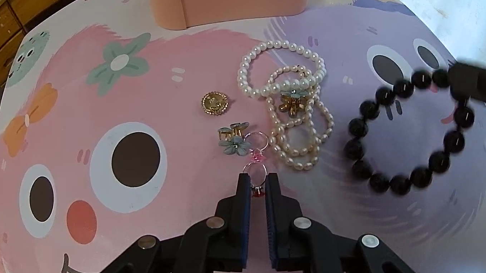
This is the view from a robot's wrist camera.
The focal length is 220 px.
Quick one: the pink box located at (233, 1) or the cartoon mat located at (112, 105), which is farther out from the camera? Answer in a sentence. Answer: Of the cartoon mat located at (112, 105) and the pink box located at (233, 1), the one with the larger depth is the pink box.
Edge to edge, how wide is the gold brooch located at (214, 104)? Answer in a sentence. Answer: The physical width of the gold brooch located at (214, 104) comes out to 2.1cm.
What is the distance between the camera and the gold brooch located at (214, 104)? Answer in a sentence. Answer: From where the picture was taken, the gold brooch located at (214, 104) is about 16.2cm away.
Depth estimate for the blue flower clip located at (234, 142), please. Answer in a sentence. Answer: The camera sees the blue flower clip located at (234, 142) at a depth of 14.8cm.
